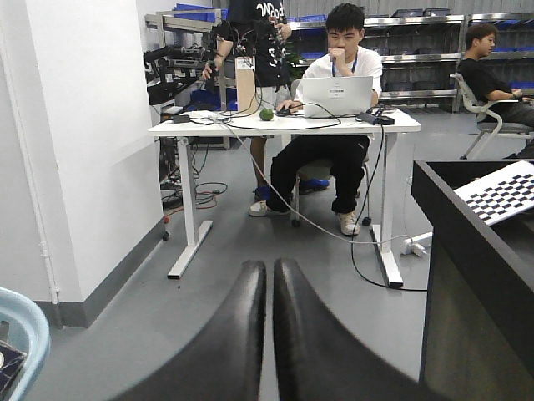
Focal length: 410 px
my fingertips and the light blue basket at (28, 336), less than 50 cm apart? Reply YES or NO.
YES
